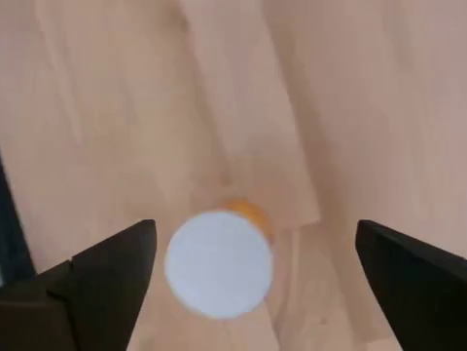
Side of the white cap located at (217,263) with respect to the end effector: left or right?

left

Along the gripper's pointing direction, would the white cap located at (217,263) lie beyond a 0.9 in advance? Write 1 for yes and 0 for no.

0

